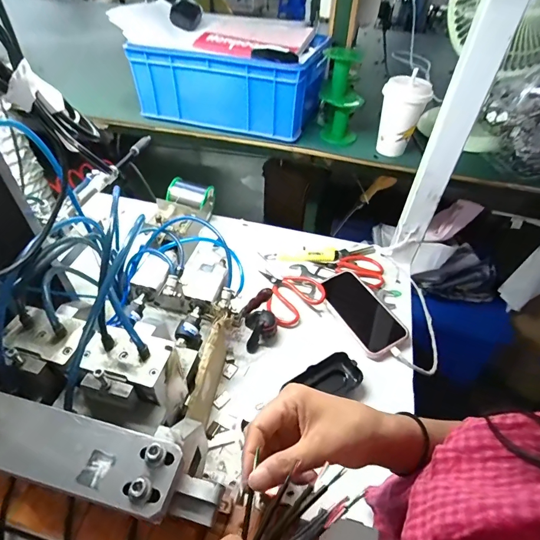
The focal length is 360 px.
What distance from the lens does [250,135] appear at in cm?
65.2

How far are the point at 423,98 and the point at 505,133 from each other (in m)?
0.195

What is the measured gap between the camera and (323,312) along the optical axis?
56.1cm

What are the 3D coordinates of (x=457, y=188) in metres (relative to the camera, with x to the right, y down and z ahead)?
(0.407, -0.176, 0.774)

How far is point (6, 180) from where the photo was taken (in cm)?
30.0

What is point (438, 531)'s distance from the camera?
0.699ft

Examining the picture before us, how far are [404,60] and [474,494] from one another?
113.4 cm

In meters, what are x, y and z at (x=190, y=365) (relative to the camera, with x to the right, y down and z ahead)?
(-0.087, 0.104, 0.388)

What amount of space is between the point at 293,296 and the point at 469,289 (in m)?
0.666

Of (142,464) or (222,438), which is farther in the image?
(222,438)

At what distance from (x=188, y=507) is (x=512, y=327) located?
1093 millimetres

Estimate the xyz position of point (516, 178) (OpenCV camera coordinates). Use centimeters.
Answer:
(41.2, -15.4, 59.6)

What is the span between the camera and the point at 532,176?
59.8cm

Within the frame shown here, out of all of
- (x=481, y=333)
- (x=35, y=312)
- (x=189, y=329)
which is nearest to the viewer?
(x=35, y=312)

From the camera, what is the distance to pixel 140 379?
0.909ft

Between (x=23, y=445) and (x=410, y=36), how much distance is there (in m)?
1.279

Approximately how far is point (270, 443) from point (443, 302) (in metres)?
0.900

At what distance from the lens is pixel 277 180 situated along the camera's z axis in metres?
1.579

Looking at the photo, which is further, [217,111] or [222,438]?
[217,111]

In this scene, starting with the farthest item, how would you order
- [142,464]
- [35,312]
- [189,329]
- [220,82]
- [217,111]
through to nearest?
1. [217,111]
2. [220,82]
3. [189,329]
4. [35,312]
5. [142,464]

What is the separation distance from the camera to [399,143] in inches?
24.37

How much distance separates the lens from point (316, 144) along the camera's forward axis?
0.660 m

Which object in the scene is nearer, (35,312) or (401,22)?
(35,312)
